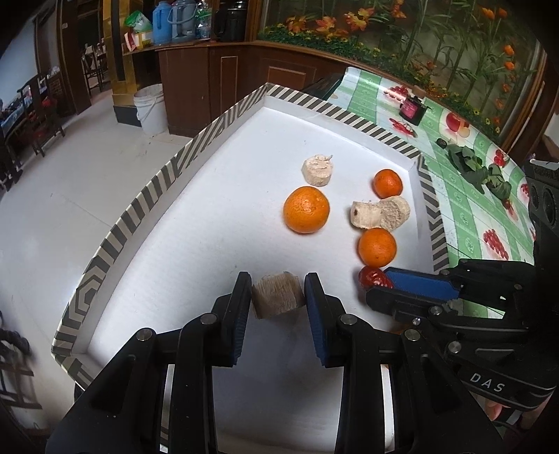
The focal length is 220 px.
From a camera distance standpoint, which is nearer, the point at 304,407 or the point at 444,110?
the point at 304,407

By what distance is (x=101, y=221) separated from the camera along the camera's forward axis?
952 mm

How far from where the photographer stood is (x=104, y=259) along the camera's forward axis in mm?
93

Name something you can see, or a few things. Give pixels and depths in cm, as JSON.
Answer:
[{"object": "white tray", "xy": [174, 244], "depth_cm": 13.8}, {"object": "red date", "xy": [372, 276], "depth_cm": 14.0}]

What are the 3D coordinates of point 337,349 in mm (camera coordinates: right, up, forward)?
(23, -45, 69)

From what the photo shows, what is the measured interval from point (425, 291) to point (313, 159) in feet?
0.482

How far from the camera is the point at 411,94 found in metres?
0.418

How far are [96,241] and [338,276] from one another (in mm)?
1273

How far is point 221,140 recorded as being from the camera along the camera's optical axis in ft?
0.627

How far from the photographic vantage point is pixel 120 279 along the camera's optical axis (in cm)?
11.4

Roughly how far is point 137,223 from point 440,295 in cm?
20.6

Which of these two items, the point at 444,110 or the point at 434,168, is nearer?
the point at 434,168

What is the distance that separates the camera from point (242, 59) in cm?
100.2

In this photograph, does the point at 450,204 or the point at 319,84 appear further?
the point at 319,84

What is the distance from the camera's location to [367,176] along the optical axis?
0.222 m

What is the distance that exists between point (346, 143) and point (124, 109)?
2.097m

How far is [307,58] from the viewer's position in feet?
3.050

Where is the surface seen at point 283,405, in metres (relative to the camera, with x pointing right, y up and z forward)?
(0.004, -0.106, 0.097)
